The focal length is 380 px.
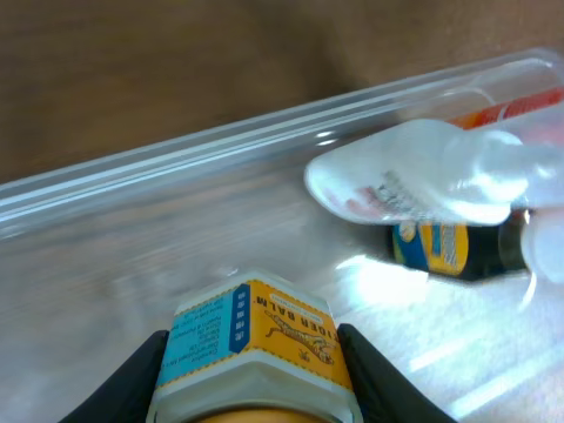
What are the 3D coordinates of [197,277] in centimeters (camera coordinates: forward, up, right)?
(21.8, -3.8, -4.9)

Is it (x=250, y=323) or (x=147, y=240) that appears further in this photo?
(x=147, y=240)

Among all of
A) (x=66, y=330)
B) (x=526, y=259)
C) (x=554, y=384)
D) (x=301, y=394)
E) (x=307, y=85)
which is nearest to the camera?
(x=301, y=394)

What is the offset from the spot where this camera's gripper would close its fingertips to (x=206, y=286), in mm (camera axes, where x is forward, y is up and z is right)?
(125, -9, -37)

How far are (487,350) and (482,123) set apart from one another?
20.1 cm

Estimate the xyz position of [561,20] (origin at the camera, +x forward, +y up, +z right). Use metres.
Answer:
(0.313, 0.151, 0.220)

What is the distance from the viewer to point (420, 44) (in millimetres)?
269

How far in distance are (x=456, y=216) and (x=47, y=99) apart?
20.5 centimetres

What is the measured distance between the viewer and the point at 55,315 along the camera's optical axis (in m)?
0.193

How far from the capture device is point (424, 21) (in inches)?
10.63

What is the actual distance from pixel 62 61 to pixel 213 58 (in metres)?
0.081

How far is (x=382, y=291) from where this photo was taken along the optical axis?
26.0 centimetres

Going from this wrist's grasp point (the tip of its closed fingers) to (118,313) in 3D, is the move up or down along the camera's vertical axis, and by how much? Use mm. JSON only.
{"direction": "down", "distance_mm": 22}

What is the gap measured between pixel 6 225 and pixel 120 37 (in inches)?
4.61

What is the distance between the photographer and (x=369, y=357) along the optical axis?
0.077 meters

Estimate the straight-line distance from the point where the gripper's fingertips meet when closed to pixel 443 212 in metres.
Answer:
0.099

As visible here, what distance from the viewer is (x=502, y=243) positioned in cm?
18.7

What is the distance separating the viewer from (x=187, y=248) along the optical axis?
216mm

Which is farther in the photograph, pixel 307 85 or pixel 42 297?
pixel 307 85

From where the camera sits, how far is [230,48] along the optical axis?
0.225m

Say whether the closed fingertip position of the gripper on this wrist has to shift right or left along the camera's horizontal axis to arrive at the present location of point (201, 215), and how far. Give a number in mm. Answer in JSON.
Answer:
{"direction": "left", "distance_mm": 40}

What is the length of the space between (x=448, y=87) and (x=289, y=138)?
12.7cm

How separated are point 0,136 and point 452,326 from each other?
12.12 inches

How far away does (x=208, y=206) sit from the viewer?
0.220 meters

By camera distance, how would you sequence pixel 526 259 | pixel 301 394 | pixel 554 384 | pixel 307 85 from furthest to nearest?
pixel 554 384 → pixel 307 85 → pixel 526 259 → pixel 301 394

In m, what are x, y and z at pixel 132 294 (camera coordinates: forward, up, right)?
(0.206, -0.046, -0.083)

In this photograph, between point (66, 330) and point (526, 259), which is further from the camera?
point (66, 330)
